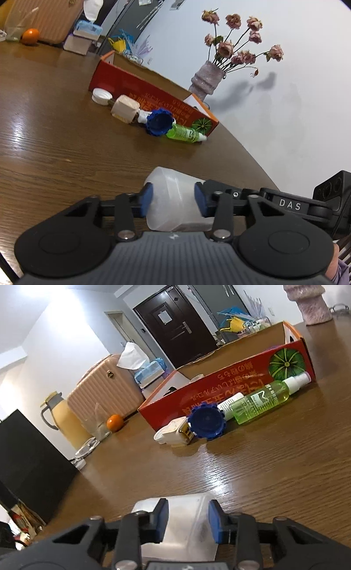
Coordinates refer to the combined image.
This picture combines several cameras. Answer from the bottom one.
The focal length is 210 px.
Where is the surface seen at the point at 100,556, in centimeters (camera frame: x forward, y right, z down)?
(6.9, -3.2, 5.1)

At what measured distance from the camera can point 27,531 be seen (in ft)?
1.431

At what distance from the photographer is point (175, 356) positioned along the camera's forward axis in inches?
191.17

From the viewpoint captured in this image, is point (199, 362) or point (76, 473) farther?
point (76, 473)

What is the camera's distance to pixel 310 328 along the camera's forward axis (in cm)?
48.8

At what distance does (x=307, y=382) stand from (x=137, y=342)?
429.7 cm

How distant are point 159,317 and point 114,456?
4.752m

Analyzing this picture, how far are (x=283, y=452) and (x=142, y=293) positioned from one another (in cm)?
518.4

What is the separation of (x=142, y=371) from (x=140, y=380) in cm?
3.3

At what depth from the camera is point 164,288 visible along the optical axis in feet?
13.313

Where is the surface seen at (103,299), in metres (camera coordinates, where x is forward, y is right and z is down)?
(3.428, -1.446, -2.582)

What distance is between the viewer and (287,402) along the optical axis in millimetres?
260

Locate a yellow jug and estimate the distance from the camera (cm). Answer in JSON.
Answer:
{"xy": [61, 424], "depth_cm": 85.2}

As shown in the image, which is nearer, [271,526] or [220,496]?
[271,526]

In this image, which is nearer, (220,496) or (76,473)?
(220,496)

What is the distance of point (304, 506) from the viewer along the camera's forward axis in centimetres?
13.2

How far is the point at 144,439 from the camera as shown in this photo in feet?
1.582

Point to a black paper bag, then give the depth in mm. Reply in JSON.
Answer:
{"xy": [17, 460], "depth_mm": 487}

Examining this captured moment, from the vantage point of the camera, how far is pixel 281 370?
0.268 metres
